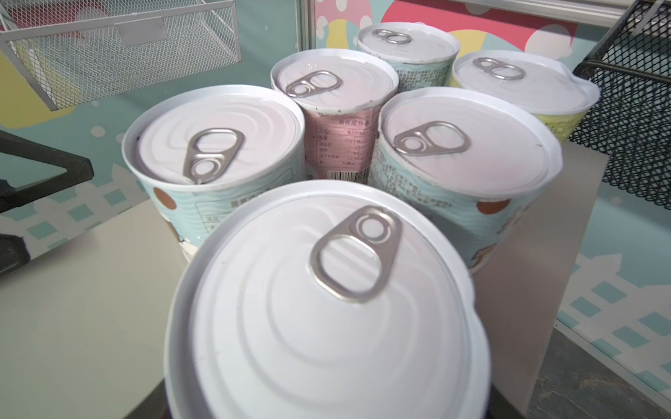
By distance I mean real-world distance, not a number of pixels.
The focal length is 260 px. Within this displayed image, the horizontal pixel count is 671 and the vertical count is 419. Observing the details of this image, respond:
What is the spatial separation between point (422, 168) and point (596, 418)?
1.793 ft

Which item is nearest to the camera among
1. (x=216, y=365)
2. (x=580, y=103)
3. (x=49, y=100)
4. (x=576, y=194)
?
(x=216, y=365)

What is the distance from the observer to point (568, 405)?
413 millimetres

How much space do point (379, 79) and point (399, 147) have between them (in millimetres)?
62

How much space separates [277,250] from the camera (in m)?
0.073

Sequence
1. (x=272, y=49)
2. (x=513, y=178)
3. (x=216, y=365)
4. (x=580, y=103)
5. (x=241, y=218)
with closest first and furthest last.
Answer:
(x=216, y=365) → (x=241, y=218) → (x=513, y=178) → (x=580, y=103) → (x=272, y=49)

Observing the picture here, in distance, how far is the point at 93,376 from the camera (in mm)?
104

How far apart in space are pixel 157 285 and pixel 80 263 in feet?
0.158

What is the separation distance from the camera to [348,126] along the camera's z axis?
13.2 cm

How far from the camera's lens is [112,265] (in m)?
0.134

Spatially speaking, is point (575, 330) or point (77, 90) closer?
point (77, 90)

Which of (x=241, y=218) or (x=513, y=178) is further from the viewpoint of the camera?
(x=513, y=178)

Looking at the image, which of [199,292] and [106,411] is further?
[106,411]

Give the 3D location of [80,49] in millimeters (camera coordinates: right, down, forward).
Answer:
(-285, -167, 267)

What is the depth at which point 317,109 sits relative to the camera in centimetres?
12.5

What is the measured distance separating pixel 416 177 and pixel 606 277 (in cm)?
52.2

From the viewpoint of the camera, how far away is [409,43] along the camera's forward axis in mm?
188

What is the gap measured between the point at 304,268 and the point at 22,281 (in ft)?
0.529

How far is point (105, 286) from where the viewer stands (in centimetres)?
12.7

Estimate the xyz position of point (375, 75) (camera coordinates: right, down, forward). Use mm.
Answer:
(24, -76, 152)

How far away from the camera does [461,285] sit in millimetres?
68

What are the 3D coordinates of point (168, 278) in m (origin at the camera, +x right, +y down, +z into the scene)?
(-0.086, 0.033, 0.131)
